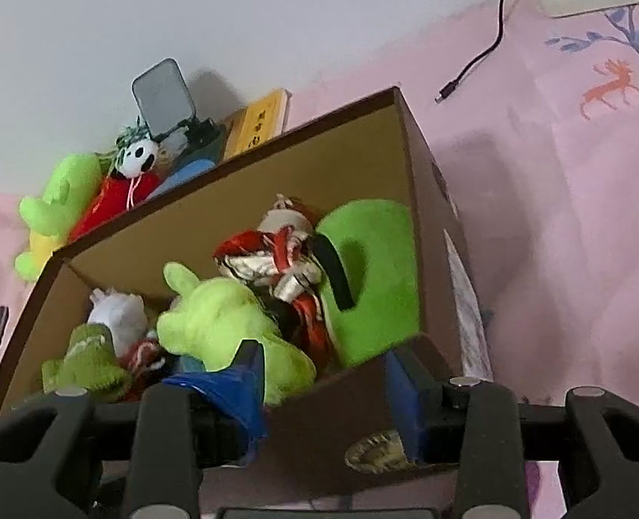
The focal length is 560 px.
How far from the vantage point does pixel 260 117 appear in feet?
2.125

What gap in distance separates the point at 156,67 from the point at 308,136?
34.1 centimetres

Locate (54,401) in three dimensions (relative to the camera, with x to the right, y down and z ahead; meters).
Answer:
(-0.043, 0.024, 0.083)

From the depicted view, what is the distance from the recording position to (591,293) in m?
0.287

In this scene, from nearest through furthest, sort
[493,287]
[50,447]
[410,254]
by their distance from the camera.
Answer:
[50,447]
[410,254]
[493,287]

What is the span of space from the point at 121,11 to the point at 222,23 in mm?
128

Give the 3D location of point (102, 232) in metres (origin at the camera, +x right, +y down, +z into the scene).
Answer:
(-0.171, -0.019, 0.424)

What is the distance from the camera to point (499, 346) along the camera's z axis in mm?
302

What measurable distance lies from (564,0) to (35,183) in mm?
772

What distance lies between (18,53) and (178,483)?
0.758 meters

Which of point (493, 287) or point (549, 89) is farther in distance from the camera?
point (549, 89)

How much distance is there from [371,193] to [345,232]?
0.402 feet

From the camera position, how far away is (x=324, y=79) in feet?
2.157

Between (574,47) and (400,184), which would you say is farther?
(574,47)

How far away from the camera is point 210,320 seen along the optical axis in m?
0.270

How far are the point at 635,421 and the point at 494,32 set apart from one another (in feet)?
1.784

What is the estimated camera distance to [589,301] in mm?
284

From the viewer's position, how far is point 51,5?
598 millimetres

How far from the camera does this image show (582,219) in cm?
32.3

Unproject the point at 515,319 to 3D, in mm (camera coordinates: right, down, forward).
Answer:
(111, 35, 307)

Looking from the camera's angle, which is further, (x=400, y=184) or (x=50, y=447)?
(x=400, y=184)

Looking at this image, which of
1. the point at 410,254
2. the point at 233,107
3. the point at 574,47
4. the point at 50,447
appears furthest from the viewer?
the point at 233,107

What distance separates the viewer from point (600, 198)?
32.6 cm
